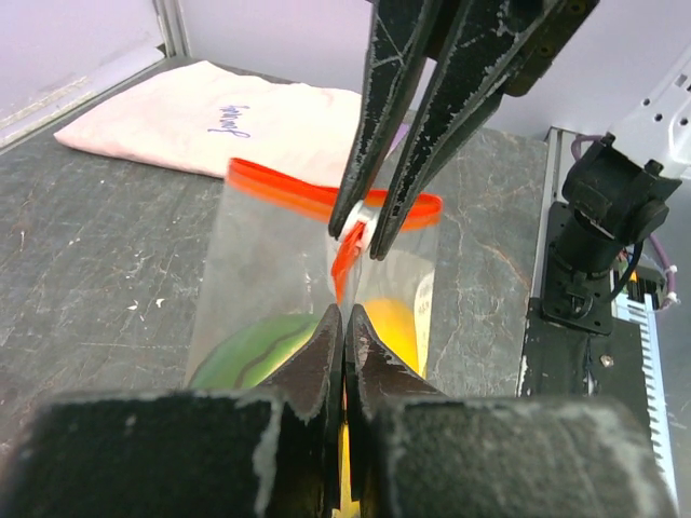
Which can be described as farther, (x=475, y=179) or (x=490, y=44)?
(x=475, y=179)

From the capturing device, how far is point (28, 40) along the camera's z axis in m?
0.609

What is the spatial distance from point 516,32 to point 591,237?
0.392 metres

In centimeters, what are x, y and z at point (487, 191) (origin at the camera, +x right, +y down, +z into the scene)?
(18.5, -9.1, 57.4)

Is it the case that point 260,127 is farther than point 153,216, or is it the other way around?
point 260,127

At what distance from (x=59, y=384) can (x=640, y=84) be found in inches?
32.21

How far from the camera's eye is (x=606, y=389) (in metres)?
0.380

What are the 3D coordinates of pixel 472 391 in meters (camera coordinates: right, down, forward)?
(0.107, 0.119, 0.375)

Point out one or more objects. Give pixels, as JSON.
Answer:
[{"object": "bag", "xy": [260, 271]}]

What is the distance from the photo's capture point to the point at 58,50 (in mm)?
652

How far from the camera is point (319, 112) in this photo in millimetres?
660

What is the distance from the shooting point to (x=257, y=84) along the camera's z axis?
718 millimetres

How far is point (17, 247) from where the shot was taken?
0.456 m

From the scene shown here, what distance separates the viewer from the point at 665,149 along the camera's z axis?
347 millimetres

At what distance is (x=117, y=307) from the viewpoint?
1.352 ft

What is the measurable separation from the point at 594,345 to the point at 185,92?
0.665 meters

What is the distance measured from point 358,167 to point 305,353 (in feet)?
0.187
